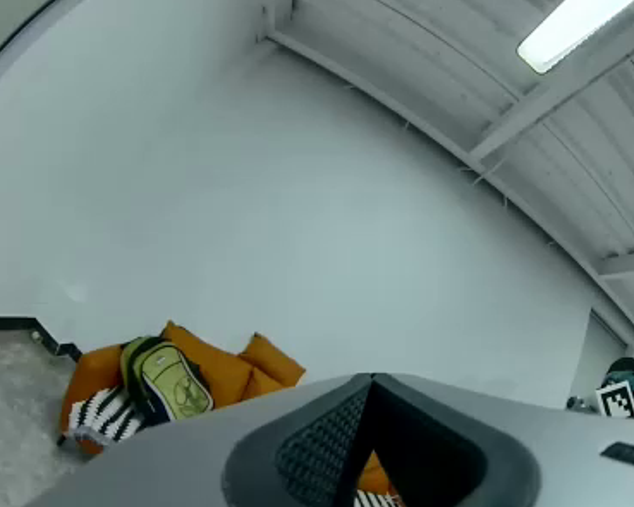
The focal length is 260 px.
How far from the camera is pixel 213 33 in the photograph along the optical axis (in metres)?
1.342

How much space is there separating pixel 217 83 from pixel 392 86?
1.274 metres

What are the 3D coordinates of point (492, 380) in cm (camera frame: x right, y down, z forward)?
(125.1, 97.5, 152.8)

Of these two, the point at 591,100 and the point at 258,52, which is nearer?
the point at 591,100

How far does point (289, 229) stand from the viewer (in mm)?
1600

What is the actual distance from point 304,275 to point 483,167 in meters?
1.516

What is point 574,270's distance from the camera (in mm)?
1775

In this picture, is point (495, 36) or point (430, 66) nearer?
point (495, 36)

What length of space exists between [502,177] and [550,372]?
1773 millimetres

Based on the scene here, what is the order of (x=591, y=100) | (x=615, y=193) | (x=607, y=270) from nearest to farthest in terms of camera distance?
1. (x=591, y=100)
2. (x=615, y=193)
3. (x=607, y=270)

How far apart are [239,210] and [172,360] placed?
2.962 ft

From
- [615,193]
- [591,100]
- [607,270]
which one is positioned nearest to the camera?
[591,100]

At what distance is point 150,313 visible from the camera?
1.419 metres

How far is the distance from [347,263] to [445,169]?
3.668 ft

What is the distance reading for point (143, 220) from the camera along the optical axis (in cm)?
148.3

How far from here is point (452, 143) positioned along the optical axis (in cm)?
162.1

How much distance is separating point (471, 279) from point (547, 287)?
89.1cm

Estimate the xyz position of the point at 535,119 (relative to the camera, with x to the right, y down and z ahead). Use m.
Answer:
(1.245, -0.810, 1.074)

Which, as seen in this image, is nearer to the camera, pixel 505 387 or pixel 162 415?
pixel 162 415

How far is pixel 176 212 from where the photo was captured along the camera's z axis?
1.525 m

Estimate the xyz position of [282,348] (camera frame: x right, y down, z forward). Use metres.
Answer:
(-0.207, 0.540, 1.472)

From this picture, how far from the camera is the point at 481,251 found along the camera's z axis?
171.3cm

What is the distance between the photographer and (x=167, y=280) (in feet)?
4.790
